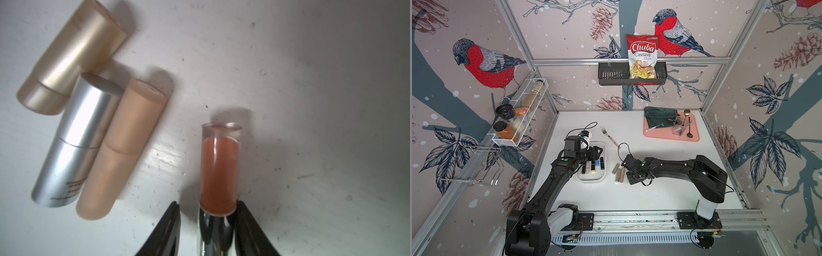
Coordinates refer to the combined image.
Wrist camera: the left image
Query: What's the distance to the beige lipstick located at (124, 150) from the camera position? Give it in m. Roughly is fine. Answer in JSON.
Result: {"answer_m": 0.08}
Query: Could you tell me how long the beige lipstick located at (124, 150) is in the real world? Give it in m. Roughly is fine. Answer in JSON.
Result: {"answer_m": 0.08}
